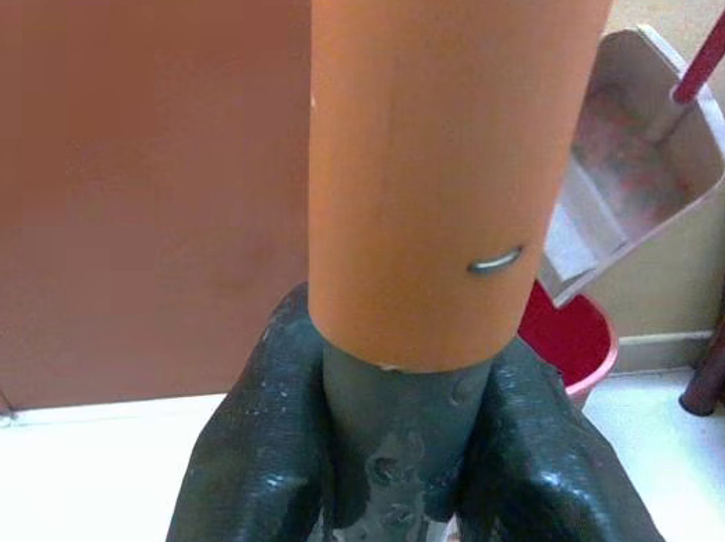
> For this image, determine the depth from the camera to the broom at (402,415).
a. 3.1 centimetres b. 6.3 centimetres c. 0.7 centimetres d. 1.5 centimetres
b
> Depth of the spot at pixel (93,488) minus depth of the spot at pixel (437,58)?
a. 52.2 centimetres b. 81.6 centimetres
b
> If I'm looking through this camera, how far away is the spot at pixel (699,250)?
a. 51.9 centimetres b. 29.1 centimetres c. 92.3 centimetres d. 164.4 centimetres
c
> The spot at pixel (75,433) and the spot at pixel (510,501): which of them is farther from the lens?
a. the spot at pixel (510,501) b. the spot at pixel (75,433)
b
